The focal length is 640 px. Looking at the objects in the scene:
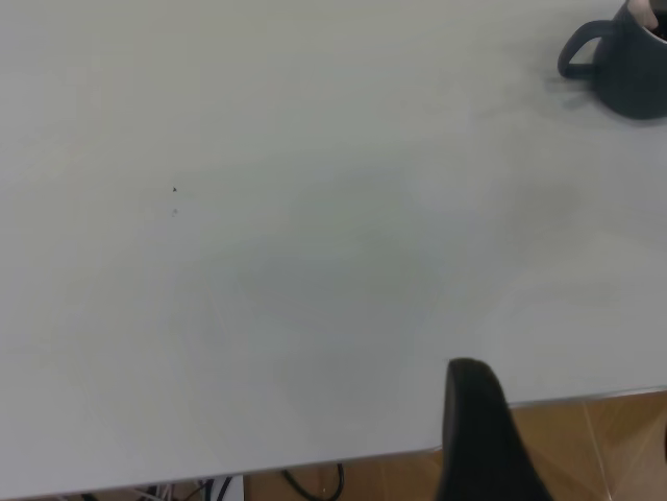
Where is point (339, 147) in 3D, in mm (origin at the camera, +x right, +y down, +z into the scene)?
(-1, -100, 574)

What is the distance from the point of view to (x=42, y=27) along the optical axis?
0.640m

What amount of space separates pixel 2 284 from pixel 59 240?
5.6cm

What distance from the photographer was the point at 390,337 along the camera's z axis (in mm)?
500

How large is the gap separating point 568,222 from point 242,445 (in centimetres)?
31.9

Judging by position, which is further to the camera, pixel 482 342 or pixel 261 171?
pixel 261 171

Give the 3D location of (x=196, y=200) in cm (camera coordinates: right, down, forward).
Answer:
(-12.5, -5.0, 55.5)

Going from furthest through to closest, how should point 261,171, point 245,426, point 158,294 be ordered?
point 261,171 → point 158,294 → point 245,426

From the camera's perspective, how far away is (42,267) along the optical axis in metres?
0.532

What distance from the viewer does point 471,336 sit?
0.499 metres

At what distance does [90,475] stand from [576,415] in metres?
1.294

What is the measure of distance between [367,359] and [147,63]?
1.177ft

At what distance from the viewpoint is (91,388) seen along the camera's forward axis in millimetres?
490

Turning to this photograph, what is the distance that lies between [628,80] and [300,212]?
0.294m

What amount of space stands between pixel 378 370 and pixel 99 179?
297mm

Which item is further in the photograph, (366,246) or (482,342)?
(366,246)

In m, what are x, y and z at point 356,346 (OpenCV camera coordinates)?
(0.013, 0.069, 0.498)

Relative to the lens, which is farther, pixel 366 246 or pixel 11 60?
pixel 11 60

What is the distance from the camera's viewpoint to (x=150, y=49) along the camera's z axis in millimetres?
625

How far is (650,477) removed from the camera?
1.451 m

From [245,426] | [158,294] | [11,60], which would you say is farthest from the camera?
[11,60]

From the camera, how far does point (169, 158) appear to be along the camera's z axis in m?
0.573

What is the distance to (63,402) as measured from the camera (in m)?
0.486
